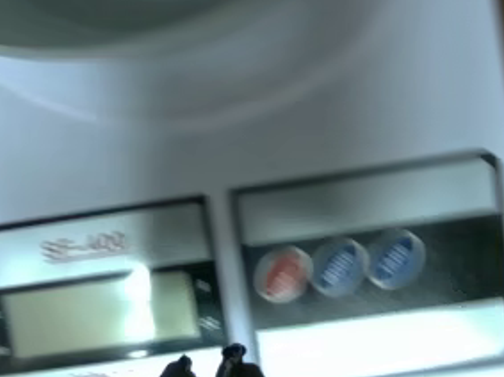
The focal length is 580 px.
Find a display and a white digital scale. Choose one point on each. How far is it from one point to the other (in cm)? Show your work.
Display: pixel (129, 310), depth ≈ 15.5 cm
White digital scale: pixel (252, 191), depth ≈ 14.9 cm
Gap across the image ≈ 4.5 cm
Depth gap = 15.5 − 14.9 = 0.6 cm
Straight-line distance = √(gap across the image² + depth gap²) = √(4.5² + 0.6²) = 4.5 cm
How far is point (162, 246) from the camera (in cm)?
15.2
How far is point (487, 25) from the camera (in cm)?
14.3
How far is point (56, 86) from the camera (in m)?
0.139
